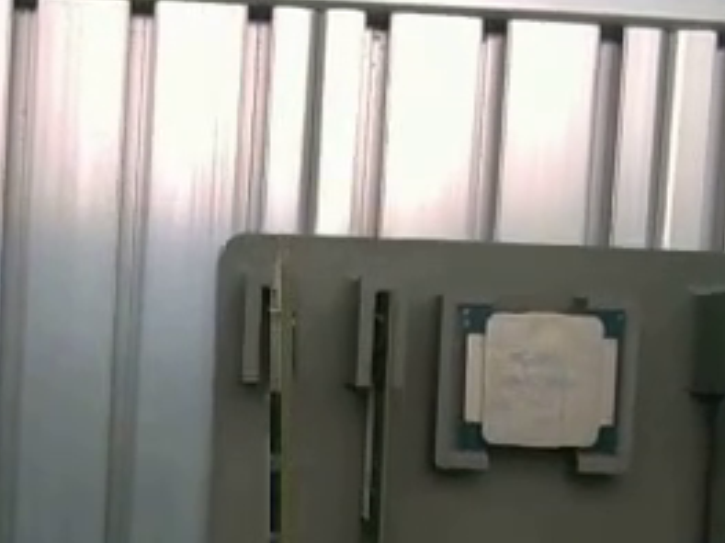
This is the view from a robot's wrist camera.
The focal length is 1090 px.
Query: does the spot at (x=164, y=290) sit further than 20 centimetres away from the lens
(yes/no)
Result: Yes
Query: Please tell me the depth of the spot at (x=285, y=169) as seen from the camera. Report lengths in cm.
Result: I'd estimate 37.8 centimetres.
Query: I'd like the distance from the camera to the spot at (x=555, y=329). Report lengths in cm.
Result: The camera is 36.3 centimetres from the spot at (x=555, y=329).
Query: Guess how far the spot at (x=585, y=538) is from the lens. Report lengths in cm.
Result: About 37.2 centimetres from the camera.
